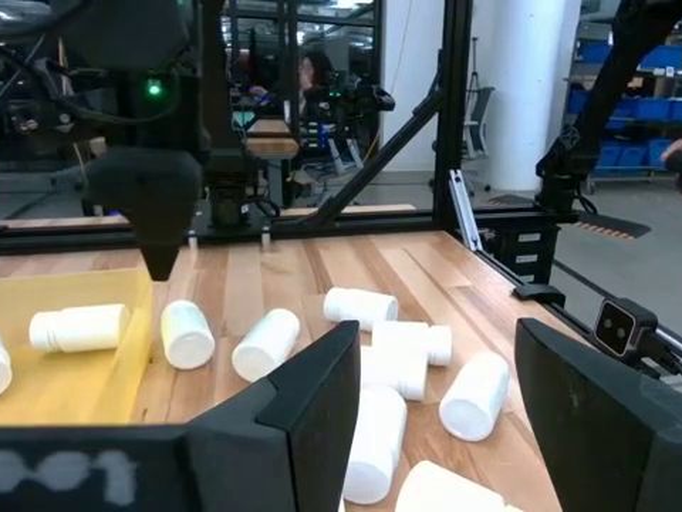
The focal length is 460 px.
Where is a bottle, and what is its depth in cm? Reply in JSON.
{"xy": [74, 329], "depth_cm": 39.8}
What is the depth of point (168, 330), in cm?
40.1
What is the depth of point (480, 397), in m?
0.332
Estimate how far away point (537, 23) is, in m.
3.372
